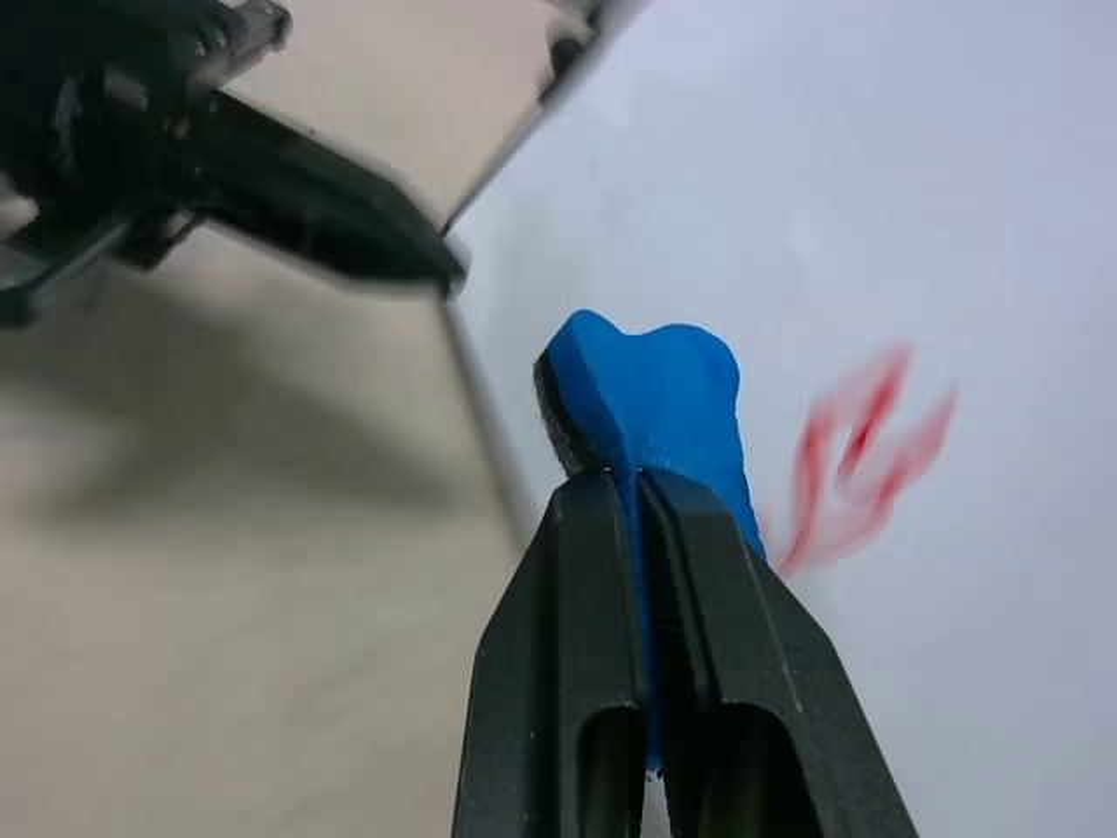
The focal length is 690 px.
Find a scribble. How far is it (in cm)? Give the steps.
Position in the image: (875, 470)
Opposite edges: (804, 431), (896, 500)
Span in the image = sqrt((896 - 804)**2 + (500 - 431)**2) = 115 px
Physical span ~ 2.5 cm
Distance = focal length * physical span / span in the image = 690 * 2.5 / 115 = 15.0 cm
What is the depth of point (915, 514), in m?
0.144
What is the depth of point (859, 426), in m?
0.155
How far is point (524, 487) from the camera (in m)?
0.229
